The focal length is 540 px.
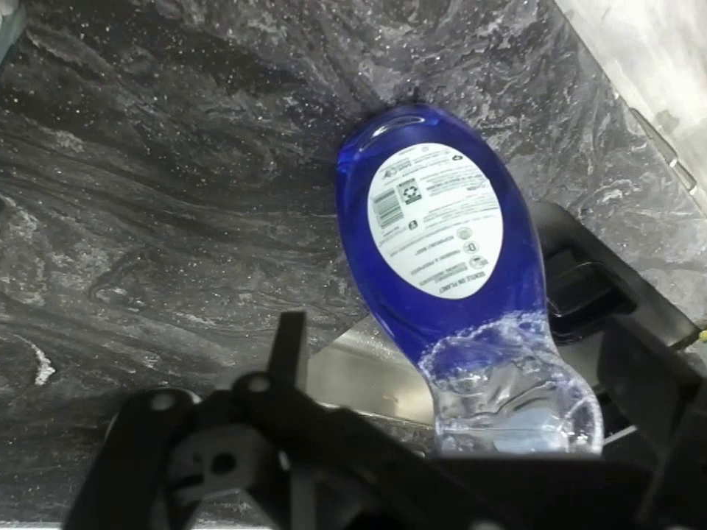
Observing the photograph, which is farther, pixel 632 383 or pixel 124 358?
pixel 124 358

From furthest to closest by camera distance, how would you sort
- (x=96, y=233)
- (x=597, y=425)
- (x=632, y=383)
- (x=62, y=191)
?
(x=96, y=233) > (x=62, y=191) > (x=597, y=425) > (x=632, y=383)

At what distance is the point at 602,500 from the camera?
0.282 feet

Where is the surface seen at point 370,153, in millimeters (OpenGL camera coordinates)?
(10, 70, -338)

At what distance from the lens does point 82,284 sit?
1.395 feet

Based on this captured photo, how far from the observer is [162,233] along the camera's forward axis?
1.321ft

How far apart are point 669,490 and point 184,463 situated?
8.0 centimetres

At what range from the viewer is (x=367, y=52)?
32.4cm

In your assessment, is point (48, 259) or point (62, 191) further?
point (48, 259)

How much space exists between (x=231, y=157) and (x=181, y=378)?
29.2 cm

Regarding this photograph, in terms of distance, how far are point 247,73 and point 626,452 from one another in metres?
0.822

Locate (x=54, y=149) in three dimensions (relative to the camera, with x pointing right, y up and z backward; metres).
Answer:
(-0.181, 0.070, -0.330)

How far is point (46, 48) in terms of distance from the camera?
0.934 feet

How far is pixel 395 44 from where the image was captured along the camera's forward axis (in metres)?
0.324

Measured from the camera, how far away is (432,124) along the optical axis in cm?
33.8

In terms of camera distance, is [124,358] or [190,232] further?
[124,358]

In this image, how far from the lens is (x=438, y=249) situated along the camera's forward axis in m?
0.287

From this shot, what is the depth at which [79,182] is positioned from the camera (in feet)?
1.154

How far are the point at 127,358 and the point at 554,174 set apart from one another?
420mm

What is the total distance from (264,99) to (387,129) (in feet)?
0.257

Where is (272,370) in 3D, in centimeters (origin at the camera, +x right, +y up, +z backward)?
(-1.9, -2.5, -12.6)

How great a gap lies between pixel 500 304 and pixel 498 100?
0.545 ft

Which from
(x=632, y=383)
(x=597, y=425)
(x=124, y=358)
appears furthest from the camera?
(x=124, y=358)
